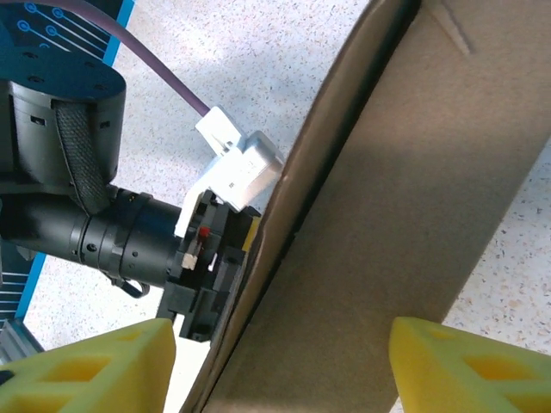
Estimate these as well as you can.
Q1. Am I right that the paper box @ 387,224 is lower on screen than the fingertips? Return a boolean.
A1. false

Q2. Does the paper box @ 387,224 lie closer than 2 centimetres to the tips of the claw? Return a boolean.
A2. false

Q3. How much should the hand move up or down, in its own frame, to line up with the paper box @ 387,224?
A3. up 2.8 centimetres

